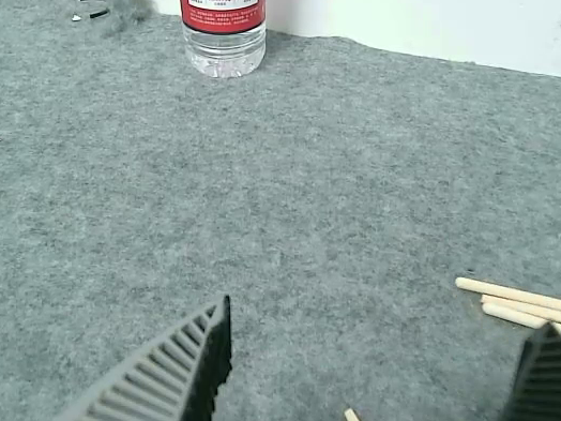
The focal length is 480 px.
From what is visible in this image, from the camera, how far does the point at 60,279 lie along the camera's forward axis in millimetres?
233

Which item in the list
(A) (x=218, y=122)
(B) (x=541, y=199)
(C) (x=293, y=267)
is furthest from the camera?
(A) (x=218, y=122)

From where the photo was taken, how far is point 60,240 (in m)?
0.251

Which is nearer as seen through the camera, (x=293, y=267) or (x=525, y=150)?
(x=293, y=267)

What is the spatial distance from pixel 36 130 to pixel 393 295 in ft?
0.813

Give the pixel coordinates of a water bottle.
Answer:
[223, 17]

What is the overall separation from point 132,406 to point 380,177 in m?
0.232

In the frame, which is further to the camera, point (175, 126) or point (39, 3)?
point (39, 3)

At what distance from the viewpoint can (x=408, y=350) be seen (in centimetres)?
21.3

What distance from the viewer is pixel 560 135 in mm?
329

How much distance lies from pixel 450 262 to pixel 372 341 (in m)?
0.065

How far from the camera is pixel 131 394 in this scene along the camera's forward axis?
0.089 metres

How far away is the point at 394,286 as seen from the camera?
0.237 m

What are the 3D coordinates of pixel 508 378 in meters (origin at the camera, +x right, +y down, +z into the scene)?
(0.096, 0.071, 0.206)

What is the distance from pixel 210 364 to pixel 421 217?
0.193 meters

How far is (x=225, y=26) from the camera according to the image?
0.340 meters

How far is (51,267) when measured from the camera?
0.238 metres

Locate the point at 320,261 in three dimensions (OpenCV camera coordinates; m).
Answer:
(0.020, 0.026, 0.246)
